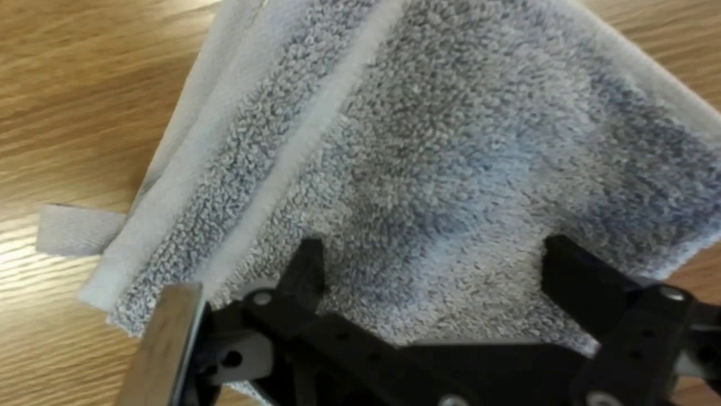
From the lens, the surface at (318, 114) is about 15.1 centimetres away.
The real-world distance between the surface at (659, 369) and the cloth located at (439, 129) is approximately 9.5 centimetres.
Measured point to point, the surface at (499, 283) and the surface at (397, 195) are 5.5 centimetres apart.
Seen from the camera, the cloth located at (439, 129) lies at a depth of 14.8 centimetres.
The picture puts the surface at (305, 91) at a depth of 14.9 centimetres.
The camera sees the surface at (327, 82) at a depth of 14.9 centimetres.
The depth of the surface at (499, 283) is 16.4 centimetres.
